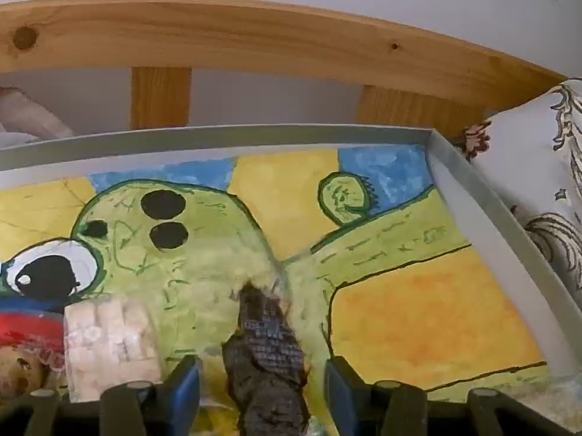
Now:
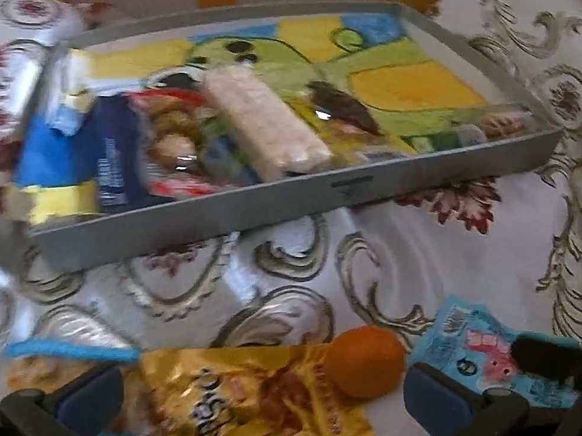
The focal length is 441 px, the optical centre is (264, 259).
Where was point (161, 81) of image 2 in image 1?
[27, 271]
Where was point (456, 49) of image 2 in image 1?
[512, 242]
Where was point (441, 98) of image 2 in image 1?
[474, 348]
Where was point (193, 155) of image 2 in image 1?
out of view
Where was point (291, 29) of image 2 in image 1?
[255, 171]
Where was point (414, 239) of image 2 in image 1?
out of view
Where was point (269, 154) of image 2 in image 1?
out of view
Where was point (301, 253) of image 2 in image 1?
out of view
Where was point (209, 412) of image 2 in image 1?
out of view
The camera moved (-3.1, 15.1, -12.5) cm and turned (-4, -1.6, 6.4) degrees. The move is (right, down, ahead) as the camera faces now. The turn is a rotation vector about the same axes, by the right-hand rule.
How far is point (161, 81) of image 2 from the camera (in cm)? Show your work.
In image 1: (27, 271)
Lens distortion: too large to triangulate
Depth by eye ≈ 33.2 cm
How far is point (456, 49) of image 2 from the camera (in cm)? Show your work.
In image 1: (512, 242)
Lens distortion: too large to triangulate
Depth by eye ≈ 34.2 cm
